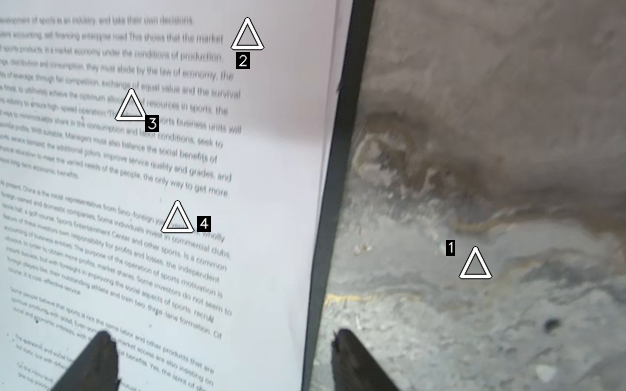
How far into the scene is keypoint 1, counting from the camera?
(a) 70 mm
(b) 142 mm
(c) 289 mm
b
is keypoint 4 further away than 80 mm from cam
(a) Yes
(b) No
a
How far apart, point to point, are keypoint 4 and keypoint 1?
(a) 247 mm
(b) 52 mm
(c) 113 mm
c
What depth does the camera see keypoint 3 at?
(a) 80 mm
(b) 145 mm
b
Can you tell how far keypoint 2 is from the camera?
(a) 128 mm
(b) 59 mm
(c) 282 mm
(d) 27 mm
a
